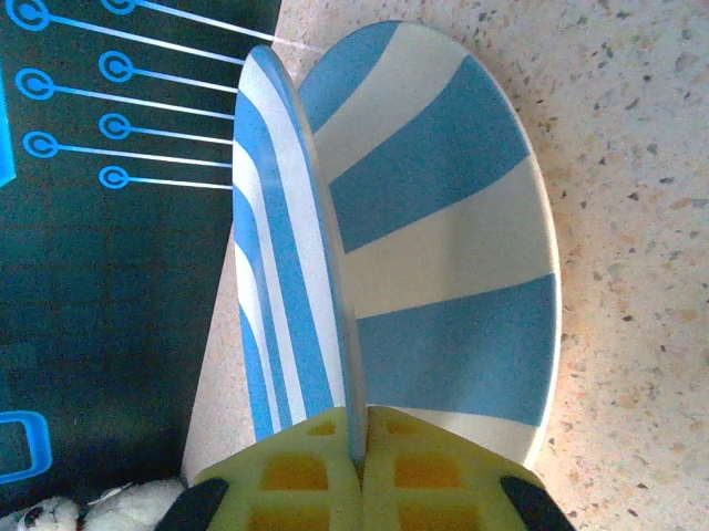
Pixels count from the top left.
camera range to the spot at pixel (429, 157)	14.4 cm
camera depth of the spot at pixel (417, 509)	5.8 cm
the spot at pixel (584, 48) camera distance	10.3 cm
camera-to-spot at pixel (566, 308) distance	10.9 cm
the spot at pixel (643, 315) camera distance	9.4 cm
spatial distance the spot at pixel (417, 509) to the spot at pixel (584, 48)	10.7 cm
